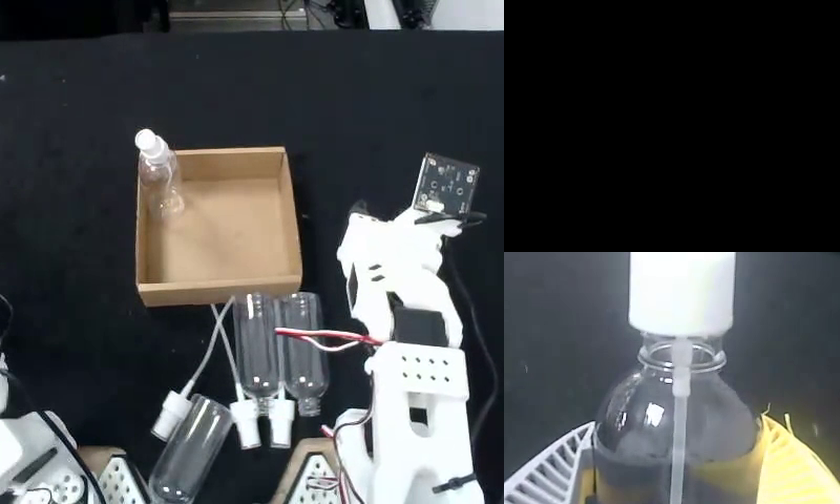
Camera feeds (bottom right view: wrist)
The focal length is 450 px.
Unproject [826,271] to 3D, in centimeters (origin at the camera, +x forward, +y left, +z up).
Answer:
(39.5, -13.4, 9.3)

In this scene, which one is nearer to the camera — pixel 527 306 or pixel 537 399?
pixel 537 399

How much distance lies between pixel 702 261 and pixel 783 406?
7.42 inches

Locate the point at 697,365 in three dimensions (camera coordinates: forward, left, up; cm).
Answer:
(10.2, -0.6, 0.3)

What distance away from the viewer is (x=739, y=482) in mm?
106

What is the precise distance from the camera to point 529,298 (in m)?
0.349

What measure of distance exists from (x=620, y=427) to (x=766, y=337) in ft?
0.746

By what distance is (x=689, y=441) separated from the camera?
10.2 centimetres

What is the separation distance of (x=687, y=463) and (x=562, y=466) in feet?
0.095

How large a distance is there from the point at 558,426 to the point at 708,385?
16.2 centimetres

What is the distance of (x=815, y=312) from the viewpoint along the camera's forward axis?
0.344 metres

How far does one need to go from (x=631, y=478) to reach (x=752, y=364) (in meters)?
0.201

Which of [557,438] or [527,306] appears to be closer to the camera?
[557,438]

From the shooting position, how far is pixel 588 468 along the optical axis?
0.112 metres

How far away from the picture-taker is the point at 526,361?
0.291 metres

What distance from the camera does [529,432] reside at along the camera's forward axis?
0.244 meters

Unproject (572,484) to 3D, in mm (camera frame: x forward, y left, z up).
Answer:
(100, 22, -23)

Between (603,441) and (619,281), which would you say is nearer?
(603,441)

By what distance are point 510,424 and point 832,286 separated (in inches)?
10.73

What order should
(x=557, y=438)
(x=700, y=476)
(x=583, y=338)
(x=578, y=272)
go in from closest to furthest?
1. (x=700, y=476)
2. (x=557, y=438)
3. (x=583, y=338)
4. (x=578, y=272)

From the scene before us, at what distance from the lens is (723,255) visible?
93 mm

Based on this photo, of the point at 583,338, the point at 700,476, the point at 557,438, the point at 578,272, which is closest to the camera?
the point at 700,476

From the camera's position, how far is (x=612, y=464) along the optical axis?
0.350 feet
